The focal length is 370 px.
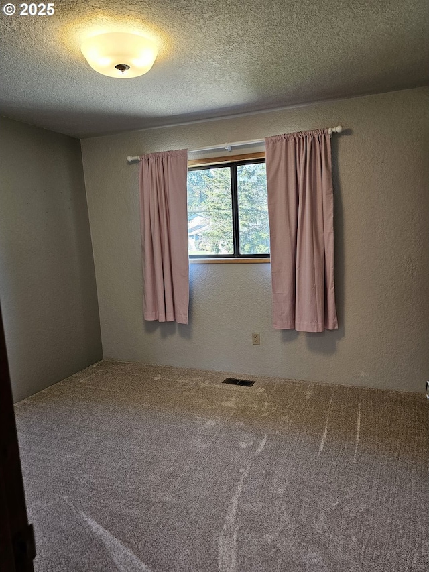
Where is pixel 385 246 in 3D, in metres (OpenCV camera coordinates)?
(1.32, -0.30, 2.86)

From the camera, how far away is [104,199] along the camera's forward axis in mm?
3711

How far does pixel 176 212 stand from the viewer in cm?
334

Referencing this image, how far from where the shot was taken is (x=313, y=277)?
2.97m

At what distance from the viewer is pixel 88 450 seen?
2.30 m

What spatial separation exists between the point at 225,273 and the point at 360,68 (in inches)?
71.9

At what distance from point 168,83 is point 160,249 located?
56.4 inches

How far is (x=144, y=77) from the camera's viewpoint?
91.0 inches

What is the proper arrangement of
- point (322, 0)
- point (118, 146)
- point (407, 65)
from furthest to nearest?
1. point (118, 146)
2. point (407, 65)
3. point (322, 0)

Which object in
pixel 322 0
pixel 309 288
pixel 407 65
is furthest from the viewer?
pixel 309 288

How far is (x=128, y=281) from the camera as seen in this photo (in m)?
3.77

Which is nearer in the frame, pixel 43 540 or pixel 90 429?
pixel 43 540

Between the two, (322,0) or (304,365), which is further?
(304,365)

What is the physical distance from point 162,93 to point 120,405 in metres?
2.33

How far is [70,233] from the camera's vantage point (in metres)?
3.58

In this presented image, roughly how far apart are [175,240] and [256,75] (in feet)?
4.96

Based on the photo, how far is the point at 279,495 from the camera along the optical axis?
184cm

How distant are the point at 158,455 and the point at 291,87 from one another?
2573 mm

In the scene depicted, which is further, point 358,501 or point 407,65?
point 407,65

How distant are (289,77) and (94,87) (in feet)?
4.15

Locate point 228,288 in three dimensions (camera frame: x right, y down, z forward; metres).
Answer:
(0.13, 0.02, 3.39)

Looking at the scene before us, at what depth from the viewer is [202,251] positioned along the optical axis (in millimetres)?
3488

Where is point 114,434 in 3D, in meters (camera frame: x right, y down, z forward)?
(-0.66, 0.99, 2.46)
